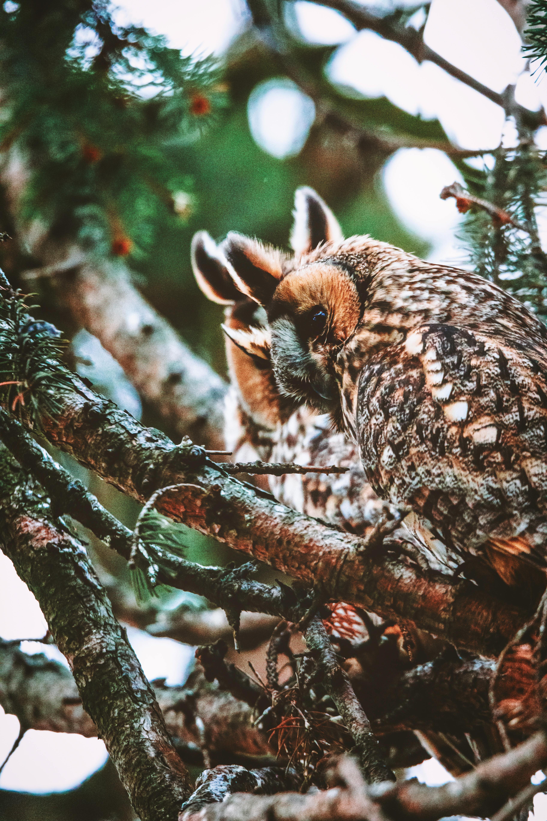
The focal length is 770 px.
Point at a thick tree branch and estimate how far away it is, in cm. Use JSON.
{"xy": [272, 527], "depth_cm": 40.6}
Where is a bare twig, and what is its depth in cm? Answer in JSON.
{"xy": [347, 703], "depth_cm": 37.9}
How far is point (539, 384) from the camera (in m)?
0.438
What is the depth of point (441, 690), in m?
0.508
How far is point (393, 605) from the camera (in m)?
0.403
